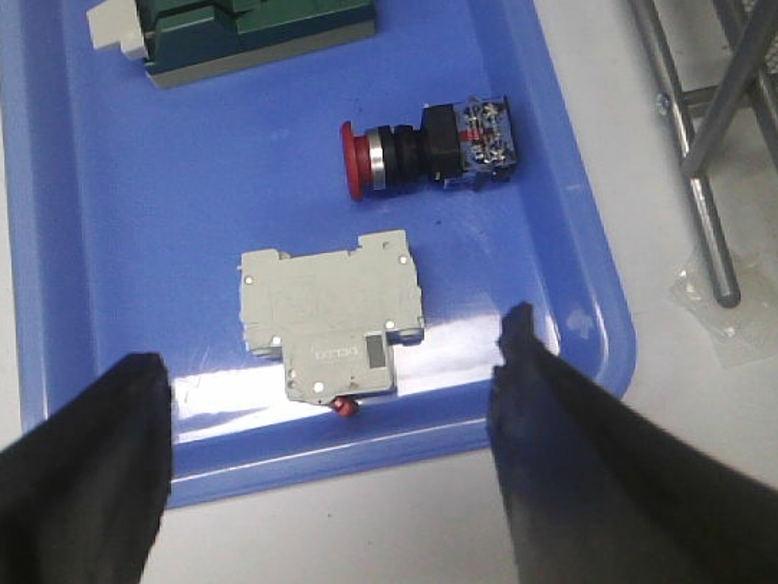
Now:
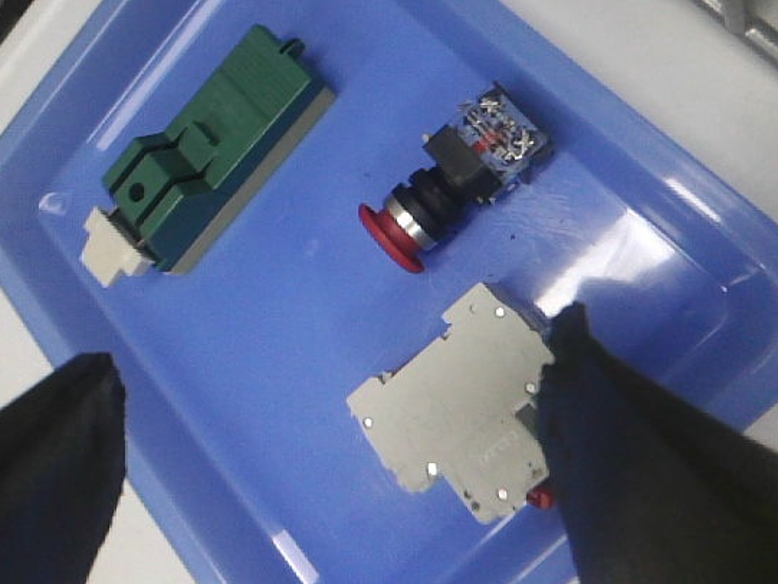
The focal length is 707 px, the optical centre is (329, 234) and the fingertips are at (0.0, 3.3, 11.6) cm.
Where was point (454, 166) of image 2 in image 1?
[437, 138]
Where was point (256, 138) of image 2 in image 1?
[297, 18]
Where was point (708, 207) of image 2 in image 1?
[591, 280]
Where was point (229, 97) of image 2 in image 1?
out of view
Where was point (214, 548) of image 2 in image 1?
[49, 313]
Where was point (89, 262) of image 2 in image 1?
[93, 19]
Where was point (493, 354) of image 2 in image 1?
[379, 286]
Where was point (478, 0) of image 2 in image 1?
[532, 31]
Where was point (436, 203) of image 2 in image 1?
[406, 156]
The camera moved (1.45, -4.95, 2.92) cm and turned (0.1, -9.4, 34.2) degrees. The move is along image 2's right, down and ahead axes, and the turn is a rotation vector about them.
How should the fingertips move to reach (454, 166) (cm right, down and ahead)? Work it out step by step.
Match in image 1: (437, 138)
Lens distortion: small
Without the rotation = (437, 138) rotated by (-0.1, 9.4, -34.2) degrees = (477, 56)
Shift in y = 56 − 166 = -110 px
Pixels from centre = 56 − 234 = -178 px
Depth = (focal length × move down − pixels from centre × move ahead) / shift = (707 × (-4.95) − (-178) × 2.92) / (-110) = (-3499.65 − (-519.76)) / (-110) = -2979.89 / (-110) = 27.1 cm
Right of the camera = (x − centre x) × depth / focal length = (454 − 329) × 27.1 / 707 = 4.8 cm
Down from the camera = (y − centre y) × depth / focal length = (166 − 234) × 27.1 / 707 = -2.6 cm
Offset = (right, down, depth) − fingertips = (4.8, -2.6, 27.1) − (0.0, 3.3, 11.6) = (4.8, -5.9, 15.5) cm
Between the fingers? no
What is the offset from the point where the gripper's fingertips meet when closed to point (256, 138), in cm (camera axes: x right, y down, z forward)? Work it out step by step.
Match in image 1: (297, 18)
Lens distortion: small
Without the rotation = (297, 18) rotated by (-0.1, 9.4, -34.2) degrees = (292, 43)
Shift in y = 43 − 138 = -95 px
Pixels from centre = 43 − 234 = -191 px
Depth = (focal length × move down − pixels from centre × move ahead) / shift = (707 × (-4.95) − (-191) × 2.92) / (-95) = (-3499.65 − (-557.72)) / (-95) = -2941.93 / (-95) = 31.0 cm
Right of the camera = (x − centre x) × depth / focal length = (256 − 329) × 31.0 / 707 = -3.2 cm
Down from the camera = (y − centre y) × depth / focal length = (138 − 234) × 31.0 / 707 = -4.2 cm
Offset = (right, down, depth) − fingertips = (-3.2, -4.2, 31.0) − (0.0, 3.3, 11.6) = (-3.2, -7.5, 19.4) cm
Between the fingers? no
